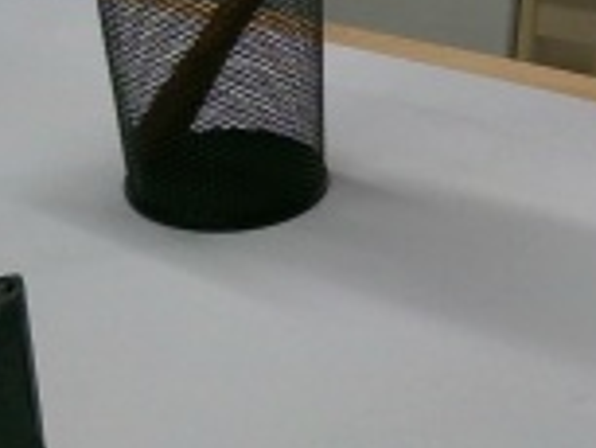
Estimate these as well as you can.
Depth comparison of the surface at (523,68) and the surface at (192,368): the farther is the surface at (523,68).
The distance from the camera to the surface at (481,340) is twenty-five centimetres.
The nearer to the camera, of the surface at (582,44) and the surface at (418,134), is the surface at (418,134).
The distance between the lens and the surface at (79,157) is thirty-eight centimetres.
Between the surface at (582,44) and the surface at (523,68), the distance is one hundred four centimetres.
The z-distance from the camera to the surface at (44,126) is forty-one centimetres.
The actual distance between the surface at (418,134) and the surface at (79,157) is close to fifteen centimetres.
